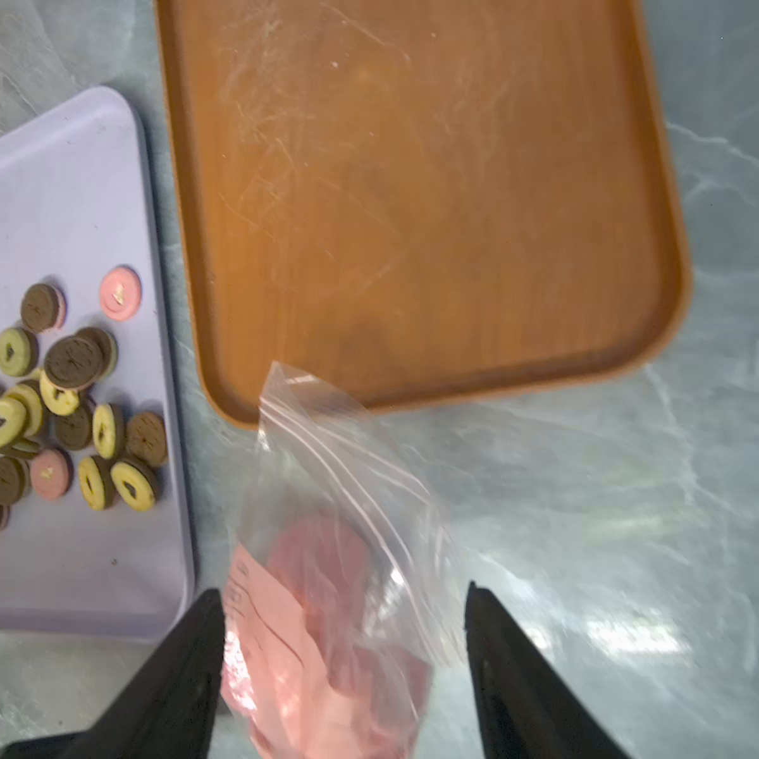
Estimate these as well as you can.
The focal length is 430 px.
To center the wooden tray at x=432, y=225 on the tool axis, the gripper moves 0.039 m right and 0.056 m up.
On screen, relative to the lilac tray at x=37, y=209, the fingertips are lower.
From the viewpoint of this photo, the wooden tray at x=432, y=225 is 0.198 m away.
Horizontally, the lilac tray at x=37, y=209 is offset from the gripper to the left.
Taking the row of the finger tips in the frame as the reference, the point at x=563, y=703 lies below it.
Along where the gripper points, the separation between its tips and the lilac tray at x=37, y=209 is 0.243 m.
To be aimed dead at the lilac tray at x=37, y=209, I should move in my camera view up.
